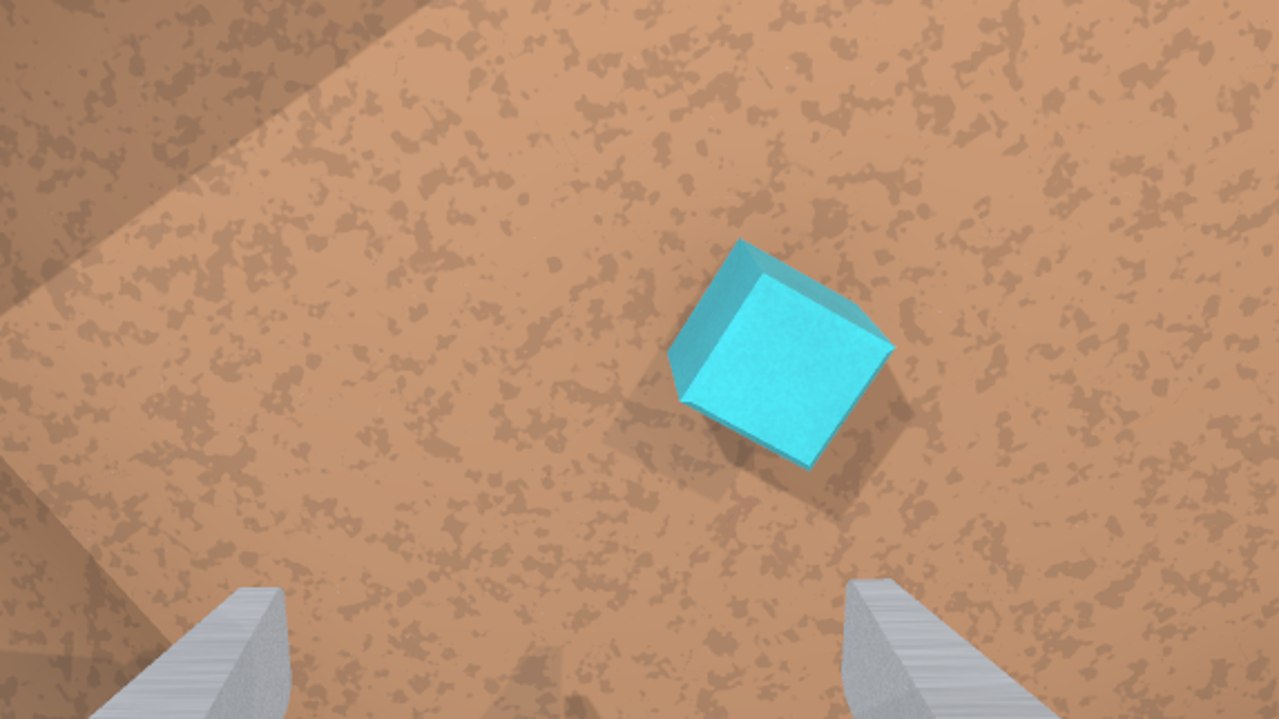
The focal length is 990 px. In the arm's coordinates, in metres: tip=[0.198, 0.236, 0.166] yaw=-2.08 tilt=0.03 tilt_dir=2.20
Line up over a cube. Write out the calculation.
Cube: at (775, 356)
Where the gripper would land: (568, 389)
Error right in the image ≈ 0.032 m
Error up in the image ≈ 0.015 m
Image right, in the arm's axes = (cos(yaw), sin(yaw)) = (cos(-2.08), sin(-2.08)) = (-0.487, -0.873)
Image up, in the arm's axes = (-sin(yaw), cos(yaw)) = (0.873, -0.487)
Move = error right × image right + error up × image up = 0.032 × (-0.487, -0.873) + 0.015 × (0.873, -0.487) = (-0.002, -0.035) m
Goal = tip + move = (0.198, 0.236) + (-0.002, -0.035) = (0.196, 0.201) m
Length of the move = √((-0.002)² + (-0.035)²) = 0.035 m
Lined up before the move (within 0.02 m)? 0.035 ≥ 0.02, so no
